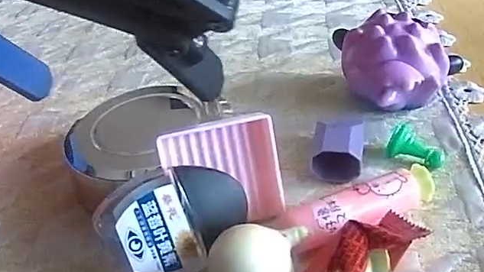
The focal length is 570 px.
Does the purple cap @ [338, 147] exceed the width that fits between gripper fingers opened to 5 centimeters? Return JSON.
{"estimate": false}
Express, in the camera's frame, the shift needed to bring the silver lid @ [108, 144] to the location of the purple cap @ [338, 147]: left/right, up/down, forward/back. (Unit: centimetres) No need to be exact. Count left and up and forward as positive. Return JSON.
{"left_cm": -9, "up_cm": 0, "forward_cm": 0}
